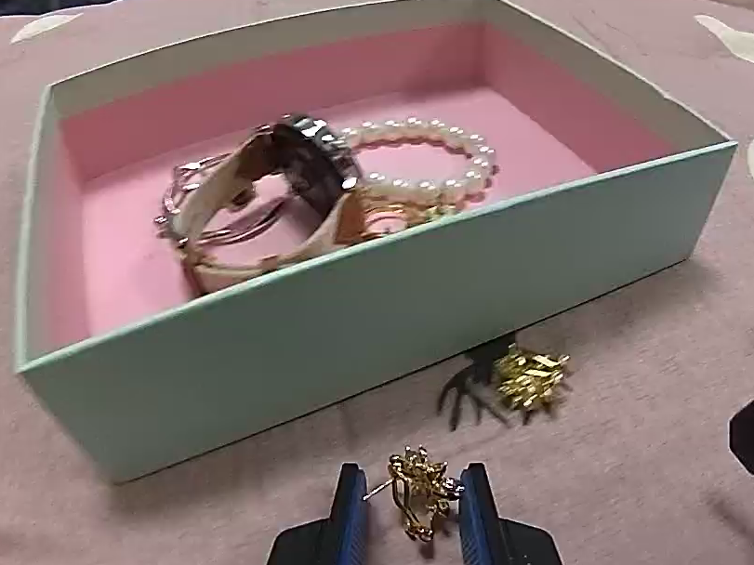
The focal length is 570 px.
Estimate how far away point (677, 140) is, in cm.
16.8
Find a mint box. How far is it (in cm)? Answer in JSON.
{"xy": [375, 329], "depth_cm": 13.0}
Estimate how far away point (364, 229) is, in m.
0.177
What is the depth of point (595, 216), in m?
0.139
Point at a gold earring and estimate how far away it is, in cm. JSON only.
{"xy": [423, 498], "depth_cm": 12.3}
